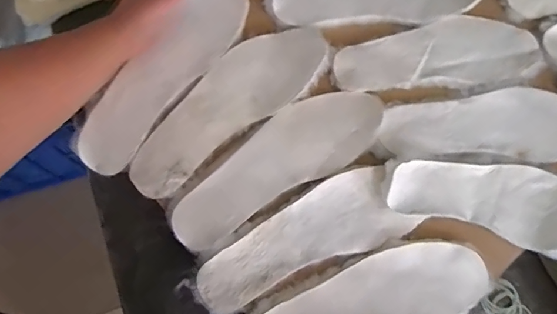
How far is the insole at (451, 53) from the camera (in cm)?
60.3
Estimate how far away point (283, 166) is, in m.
0.546
